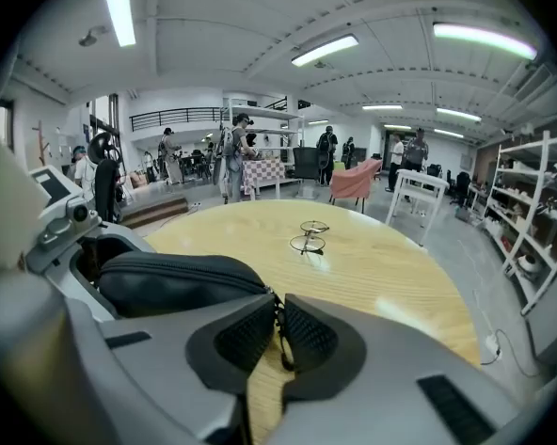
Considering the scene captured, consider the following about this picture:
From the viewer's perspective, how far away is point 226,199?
107.43 inches

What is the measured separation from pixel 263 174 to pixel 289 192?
1151 mm

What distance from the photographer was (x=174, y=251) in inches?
9.17

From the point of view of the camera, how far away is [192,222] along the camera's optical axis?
330mm

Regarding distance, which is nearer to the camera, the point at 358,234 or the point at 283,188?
the point at 358,234

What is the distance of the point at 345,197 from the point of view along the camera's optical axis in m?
1.986

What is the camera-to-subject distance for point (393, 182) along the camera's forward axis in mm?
3430

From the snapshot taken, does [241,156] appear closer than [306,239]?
No

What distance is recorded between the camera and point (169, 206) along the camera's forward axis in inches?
87.89

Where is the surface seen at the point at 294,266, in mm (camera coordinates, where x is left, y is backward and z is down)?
(-24, -198, 64)

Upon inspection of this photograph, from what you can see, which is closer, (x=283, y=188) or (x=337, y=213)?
(x=337, y=213)

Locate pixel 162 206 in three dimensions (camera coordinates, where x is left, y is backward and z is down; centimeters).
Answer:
(209.0, -214.8, -29.4)

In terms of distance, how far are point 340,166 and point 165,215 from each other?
14.399 feet

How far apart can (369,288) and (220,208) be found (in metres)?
0.400

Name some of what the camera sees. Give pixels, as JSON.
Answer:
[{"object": "case", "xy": [172, 278]}]

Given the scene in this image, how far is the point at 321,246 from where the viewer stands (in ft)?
0.776

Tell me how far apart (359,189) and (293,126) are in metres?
2.936

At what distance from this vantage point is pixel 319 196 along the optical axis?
2.914 metres
